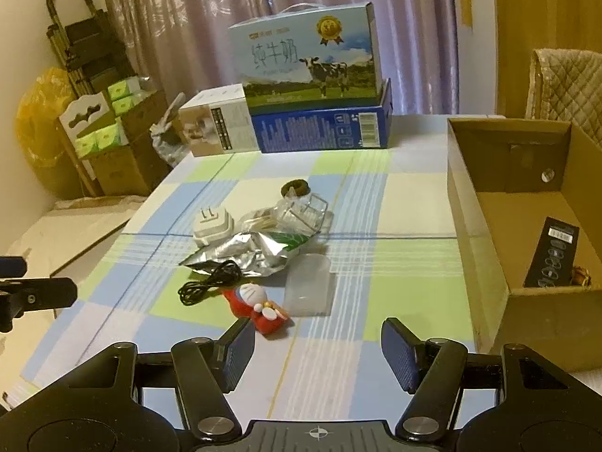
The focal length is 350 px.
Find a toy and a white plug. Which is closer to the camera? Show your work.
Toy: pixel (247, 300), depth ≈ 37.9 cm
White plug: pixel (213, 224), depth ≈ 53.3 cm
Compare the depths: 37.9 < 53.3
Answer: toy
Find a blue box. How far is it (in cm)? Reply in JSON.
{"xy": [343, 127], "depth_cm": 67.4}
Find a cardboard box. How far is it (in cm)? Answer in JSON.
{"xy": [514, 173], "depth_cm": 48.4}
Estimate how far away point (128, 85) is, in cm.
135.6
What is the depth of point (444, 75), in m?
1.403
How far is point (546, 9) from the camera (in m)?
0.533
